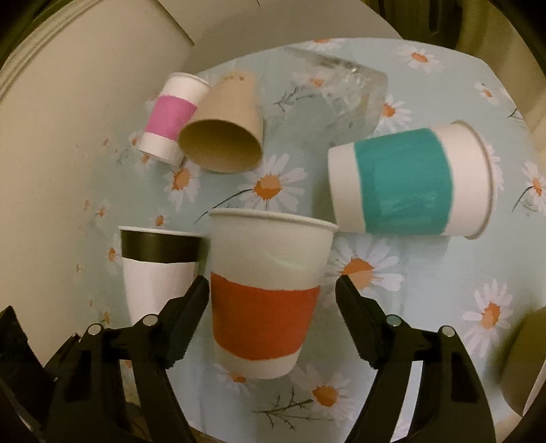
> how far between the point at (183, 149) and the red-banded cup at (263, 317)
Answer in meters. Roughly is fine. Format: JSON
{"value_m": 0.14}
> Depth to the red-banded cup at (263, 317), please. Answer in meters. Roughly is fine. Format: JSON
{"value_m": 0.09}
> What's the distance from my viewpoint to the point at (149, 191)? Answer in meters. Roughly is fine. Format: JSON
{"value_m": 0.23}
